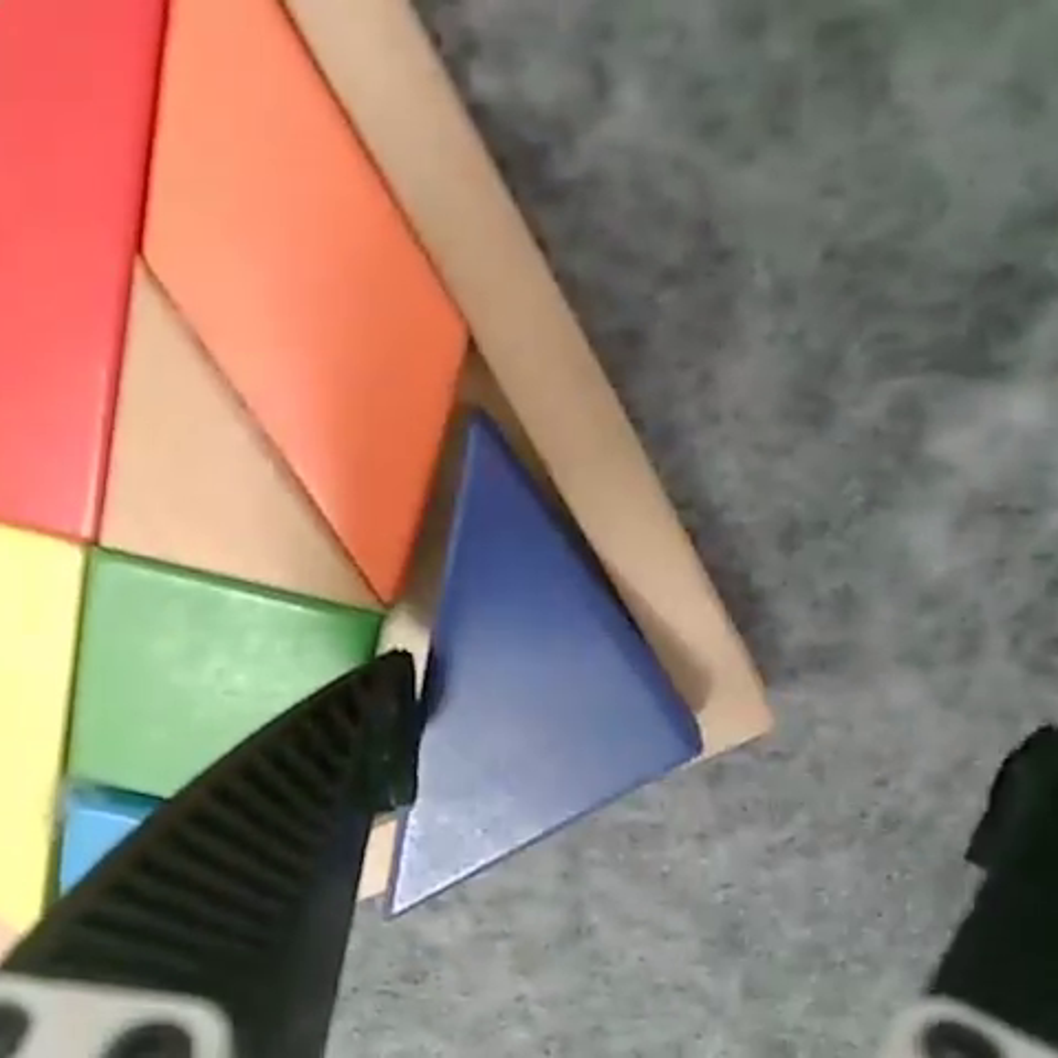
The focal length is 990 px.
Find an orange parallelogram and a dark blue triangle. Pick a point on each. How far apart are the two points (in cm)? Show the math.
Orange parallelogram: pixel (294, 287), depth ~ 10.8 cm
Dark blue triangle: pixel (525, 662), depth ~ 11.6 cm
Gap across the image ~ 4.9 cm
Depth gap = 11.6 - 10.8 = 0.8 cm
Straight-line distance = sqrt(gap across the image**2 + depth gap**2) = sqrt(4.9**2 + 0.8**2) = 5.0 cm
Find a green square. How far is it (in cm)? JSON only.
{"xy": [206, 673], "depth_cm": 12.7}
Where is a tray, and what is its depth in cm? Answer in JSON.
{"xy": [514, 276], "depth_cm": 10.7}
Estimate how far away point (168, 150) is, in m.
0.102
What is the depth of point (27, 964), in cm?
7.7
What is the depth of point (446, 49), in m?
0.104
